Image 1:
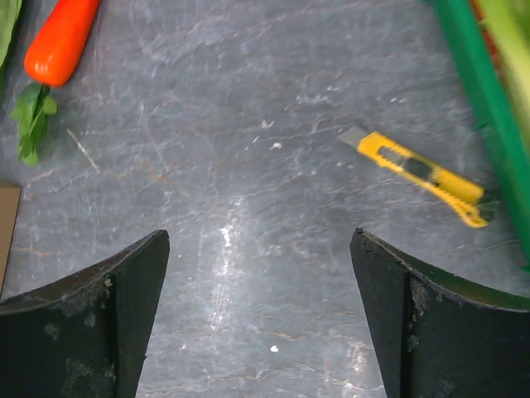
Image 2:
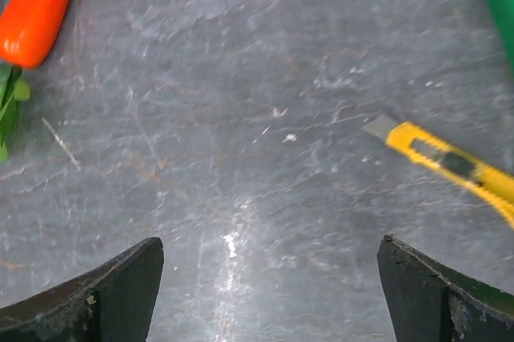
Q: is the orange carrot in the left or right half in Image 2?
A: left
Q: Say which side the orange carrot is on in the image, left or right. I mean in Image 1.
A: left
